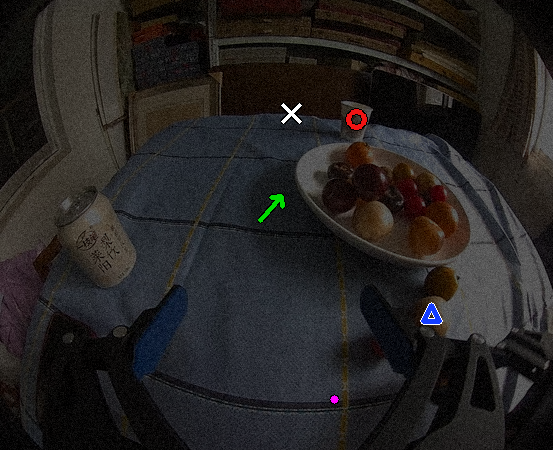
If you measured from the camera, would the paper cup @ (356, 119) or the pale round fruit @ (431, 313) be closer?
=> the pale round fruit
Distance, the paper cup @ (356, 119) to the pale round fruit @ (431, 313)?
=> 0.40 m
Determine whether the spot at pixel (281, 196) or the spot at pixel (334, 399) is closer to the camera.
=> the spot at pixel (334, 399)
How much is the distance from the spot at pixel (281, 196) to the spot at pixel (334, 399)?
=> 0.23 m
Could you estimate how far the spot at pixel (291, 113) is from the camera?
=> 1.13 m
